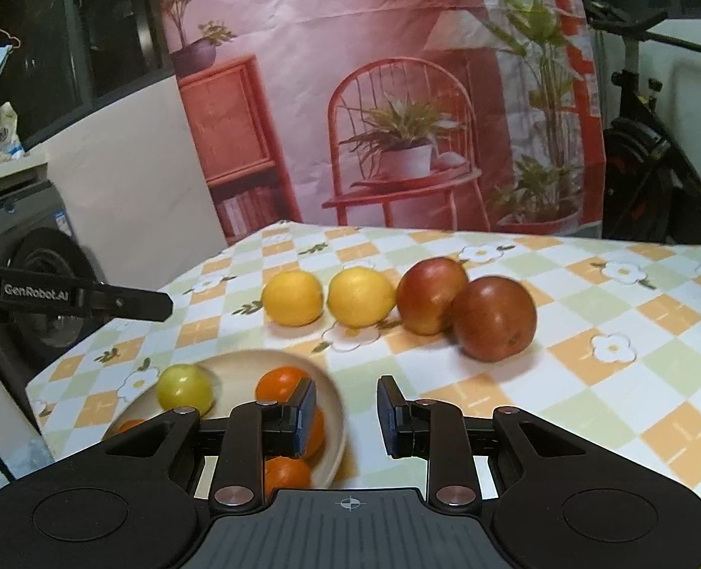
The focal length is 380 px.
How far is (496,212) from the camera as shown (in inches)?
41.69

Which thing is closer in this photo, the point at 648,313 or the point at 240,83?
the point at 648,313

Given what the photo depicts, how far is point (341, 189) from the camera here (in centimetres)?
96.8

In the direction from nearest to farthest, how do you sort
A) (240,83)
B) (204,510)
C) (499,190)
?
(204,510) < (240,83) < (499,190)

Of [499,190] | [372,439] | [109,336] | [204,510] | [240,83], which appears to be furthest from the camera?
[499,190]

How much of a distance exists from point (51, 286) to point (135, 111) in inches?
48.10

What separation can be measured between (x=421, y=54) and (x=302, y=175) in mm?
456

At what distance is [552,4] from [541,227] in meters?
0.745

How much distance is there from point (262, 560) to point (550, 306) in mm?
336

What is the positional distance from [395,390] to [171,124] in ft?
4.147

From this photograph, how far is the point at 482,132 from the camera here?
3.126 ft

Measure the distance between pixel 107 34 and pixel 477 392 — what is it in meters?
1.669

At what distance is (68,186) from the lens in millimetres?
1066

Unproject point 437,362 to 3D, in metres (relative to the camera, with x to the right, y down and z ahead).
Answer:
(0.068, 0.061, 0.286)

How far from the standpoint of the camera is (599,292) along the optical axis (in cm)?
31.0

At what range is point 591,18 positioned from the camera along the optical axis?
2.624ft

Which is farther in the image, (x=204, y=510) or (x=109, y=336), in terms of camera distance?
(x=109, y=336)

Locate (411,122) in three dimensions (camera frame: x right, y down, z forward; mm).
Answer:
(159, -425, 915)

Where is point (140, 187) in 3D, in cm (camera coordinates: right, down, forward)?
(-72.8, -34.3, 113.5)

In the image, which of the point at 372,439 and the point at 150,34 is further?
the point at 150,34

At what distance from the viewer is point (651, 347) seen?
224mm

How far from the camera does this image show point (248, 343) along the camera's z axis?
372 millimetres

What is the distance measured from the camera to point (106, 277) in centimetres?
123.1
